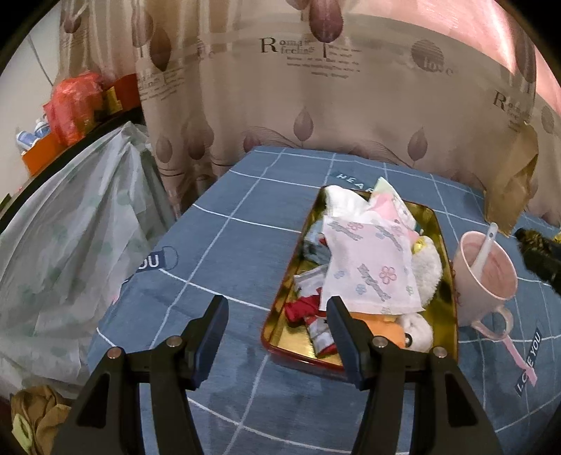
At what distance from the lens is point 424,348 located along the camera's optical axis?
5.65 inches

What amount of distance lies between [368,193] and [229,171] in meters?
0.28

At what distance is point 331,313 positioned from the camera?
10.6 cm

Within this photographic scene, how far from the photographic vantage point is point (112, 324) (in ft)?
0.65

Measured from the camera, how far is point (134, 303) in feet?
0.72

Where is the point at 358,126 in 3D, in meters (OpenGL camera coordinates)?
(0.187, 0.262, -0.418)

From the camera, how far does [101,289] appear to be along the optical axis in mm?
495

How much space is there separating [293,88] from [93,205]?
0.61m

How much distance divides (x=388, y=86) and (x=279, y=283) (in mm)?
448

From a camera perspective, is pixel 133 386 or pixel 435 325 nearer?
pixel 133 386

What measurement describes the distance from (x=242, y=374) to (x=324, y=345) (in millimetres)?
81

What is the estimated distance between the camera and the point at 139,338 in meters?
0.19

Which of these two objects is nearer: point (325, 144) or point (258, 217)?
point (258, 217)

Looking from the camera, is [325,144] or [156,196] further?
[156,196]

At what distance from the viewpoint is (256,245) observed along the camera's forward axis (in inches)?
11.43

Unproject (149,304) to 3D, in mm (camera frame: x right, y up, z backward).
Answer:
(-157, -79, -223)

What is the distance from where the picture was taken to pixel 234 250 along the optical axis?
285mm

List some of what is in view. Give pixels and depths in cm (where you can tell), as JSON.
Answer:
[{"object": "orange plush", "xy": [386, 327], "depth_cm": 14.2}, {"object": "brown paper bag", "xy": [512, 189]}, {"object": "white spoon", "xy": [487, 245]}, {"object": "white flowered cloth", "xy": [372, 259], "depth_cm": 15.7}, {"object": "pink mug", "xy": [484, 280]}, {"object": "gold tray", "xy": [451, 280], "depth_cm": 16.7}]
